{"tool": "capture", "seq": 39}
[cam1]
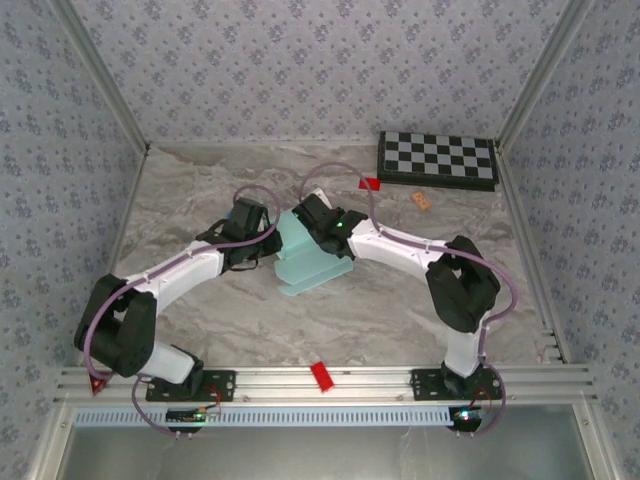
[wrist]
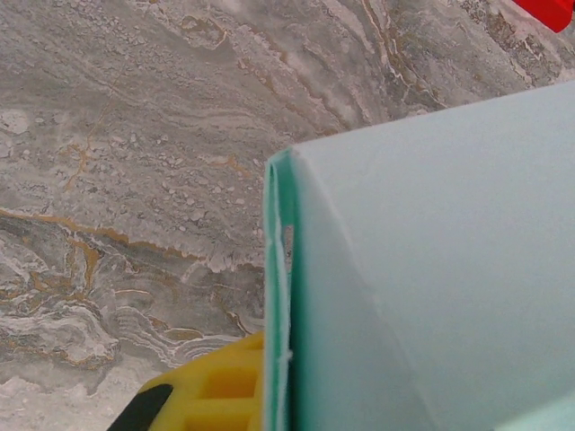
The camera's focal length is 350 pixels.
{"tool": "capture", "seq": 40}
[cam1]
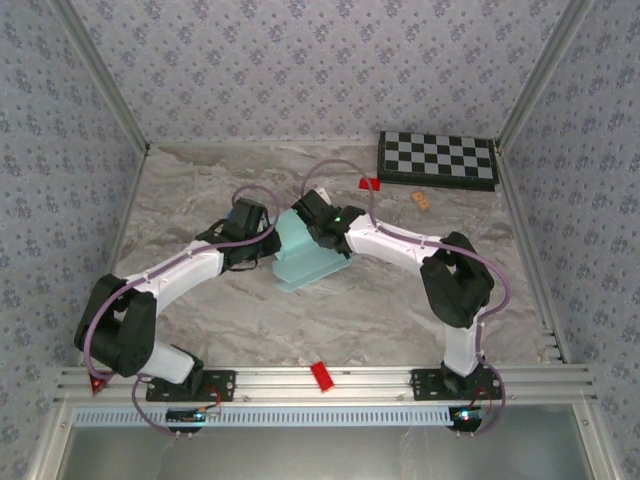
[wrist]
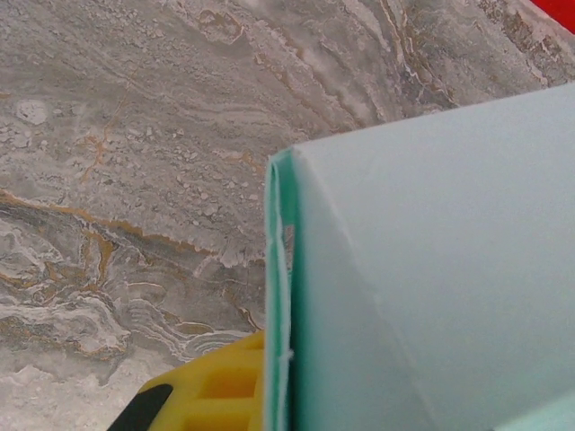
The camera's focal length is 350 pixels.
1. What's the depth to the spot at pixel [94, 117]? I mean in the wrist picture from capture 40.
about 15.2 centimeters
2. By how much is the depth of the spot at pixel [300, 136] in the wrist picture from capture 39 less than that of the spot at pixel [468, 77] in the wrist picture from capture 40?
5.2 centimeters
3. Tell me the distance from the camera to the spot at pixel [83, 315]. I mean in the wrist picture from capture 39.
about 14.8 centimeters
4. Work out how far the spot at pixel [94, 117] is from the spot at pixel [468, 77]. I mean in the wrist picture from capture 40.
about 23.9 centimeters
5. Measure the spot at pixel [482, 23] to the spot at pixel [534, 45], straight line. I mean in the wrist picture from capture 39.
about 6.4 centimeters
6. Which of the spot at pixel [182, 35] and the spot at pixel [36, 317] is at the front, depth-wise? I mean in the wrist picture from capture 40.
the spot at pixel [36, 317]
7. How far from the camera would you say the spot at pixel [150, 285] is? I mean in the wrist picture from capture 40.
about 15.8 centimeters
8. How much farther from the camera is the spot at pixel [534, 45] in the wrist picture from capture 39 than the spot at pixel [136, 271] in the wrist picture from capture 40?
13.9 centimeters
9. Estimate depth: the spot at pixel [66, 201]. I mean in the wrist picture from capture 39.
about 14.8 centimeters
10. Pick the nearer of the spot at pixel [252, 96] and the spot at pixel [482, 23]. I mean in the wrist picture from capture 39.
the spot at pixel [252, 96]
